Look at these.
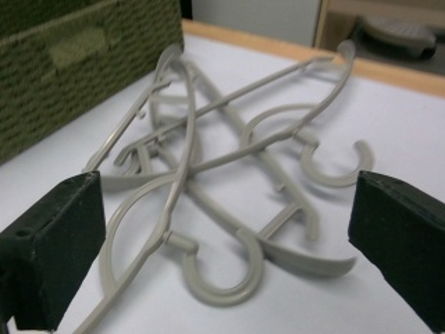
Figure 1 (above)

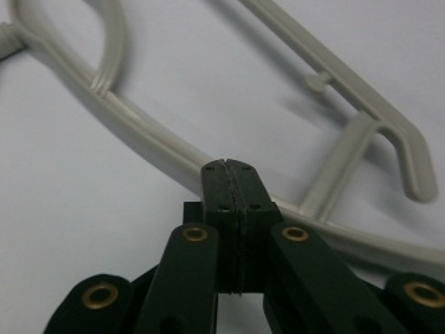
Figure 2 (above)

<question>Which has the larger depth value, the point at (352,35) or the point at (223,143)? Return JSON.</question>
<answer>{"value": "point at (352,35)"}</answer>
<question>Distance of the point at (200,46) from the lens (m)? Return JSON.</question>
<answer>{"value_m": 0.15}</answer>
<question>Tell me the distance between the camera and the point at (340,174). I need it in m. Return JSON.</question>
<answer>{"value_m": 0.11}</answer>
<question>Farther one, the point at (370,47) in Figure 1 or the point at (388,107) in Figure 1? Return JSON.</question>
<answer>{"value": "point at (370,47) in Figure 1"}</answer>
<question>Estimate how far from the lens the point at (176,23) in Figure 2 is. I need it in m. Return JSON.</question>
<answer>{"value_m": 0.16}</answer>
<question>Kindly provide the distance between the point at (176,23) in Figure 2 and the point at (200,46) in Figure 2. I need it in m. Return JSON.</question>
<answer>{"value_m": 0.02}</answer>
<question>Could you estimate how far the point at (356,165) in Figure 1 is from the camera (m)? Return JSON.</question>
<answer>{"value_m": 0.32}</answer>
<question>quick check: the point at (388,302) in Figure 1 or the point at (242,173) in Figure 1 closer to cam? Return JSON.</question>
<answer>{"value": "point at (388,302) in Figure 1"}</answer>
